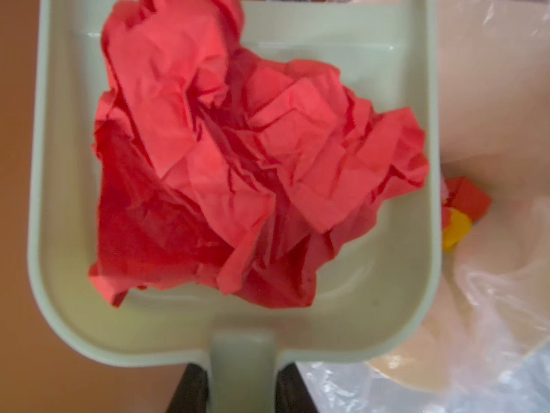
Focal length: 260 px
How far from the camera would you say the spot at pixel (57, 59) is? Roughly is fine.
8cm.

Which sits further from the lens, the spot at pixel (487, 311) or the spot at pixel (283, 198)?
The spot at pixel (487, 311).

Please estimate how far the spot at pixel (522, 299) lies from the spot at pixel (57, 59). Roughly is fine.
22cm.

Say whether the spot at pixel (522, 299) is located less than 7cm from the camera that shot this.
No.

